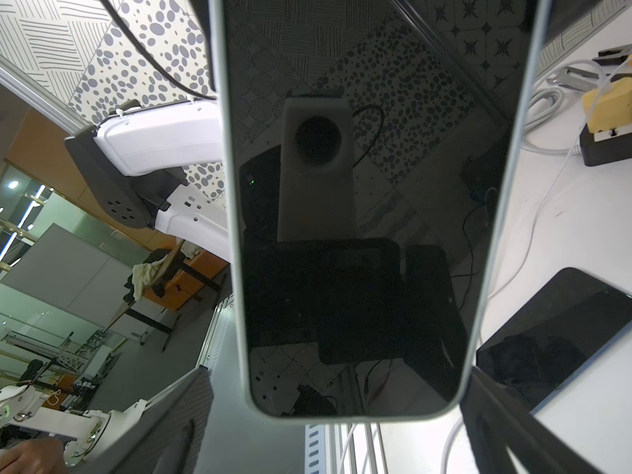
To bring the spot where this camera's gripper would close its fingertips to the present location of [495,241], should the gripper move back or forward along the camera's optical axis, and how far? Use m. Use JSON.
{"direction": "back", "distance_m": 0.031}

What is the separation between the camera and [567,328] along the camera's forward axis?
0.828ft

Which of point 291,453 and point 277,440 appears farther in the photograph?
point 277,440

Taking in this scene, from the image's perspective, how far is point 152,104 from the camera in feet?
1.970

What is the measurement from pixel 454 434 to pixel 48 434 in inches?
38.95

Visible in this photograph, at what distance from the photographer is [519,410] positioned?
69mm

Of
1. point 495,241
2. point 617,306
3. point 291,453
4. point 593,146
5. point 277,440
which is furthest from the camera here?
point 277,440

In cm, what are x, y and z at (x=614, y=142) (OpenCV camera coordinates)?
(35.9, -10.6, 29.3)

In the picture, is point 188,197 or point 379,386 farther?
point 188,197

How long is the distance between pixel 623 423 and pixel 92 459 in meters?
1.078

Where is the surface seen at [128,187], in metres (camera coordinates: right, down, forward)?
(-0.224, -0.056, 0.333)

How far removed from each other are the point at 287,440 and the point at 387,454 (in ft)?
0.611

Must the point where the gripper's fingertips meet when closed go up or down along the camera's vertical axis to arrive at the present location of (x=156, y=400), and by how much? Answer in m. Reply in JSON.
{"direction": "down", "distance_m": 0.404}

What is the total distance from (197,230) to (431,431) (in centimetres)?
37.6

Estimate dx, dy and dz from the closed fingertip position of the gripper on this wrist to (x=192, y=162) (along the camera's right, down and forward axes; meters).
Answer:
(-0.141, -0.126, 0.204)

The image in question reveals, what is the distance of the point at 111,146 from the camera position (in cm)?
30.2

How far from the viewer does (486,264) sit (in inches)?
2.64

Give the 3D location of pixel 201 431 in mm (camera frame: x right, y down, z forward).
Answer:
(-38, 61, 94)

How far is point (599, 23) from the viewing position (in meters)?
0.502

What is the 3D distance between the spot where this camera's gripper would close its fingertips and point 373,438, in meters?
0.320

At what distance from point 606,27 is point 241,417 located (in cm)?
96.3

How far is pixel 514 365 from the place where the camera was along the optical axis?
269 millimetres

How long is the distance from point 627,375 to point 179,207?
0.500 m

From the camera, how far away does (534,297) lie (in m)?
0.288

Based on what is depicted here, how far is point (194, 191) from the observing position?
1.278ft

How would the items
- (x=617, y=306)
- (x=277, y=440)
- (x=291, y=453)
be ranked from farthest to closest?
(x=277, y=440) → (x=291, y=453) → (x=617, y=306)

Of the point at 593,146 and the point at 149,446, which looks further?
the point at 593,146
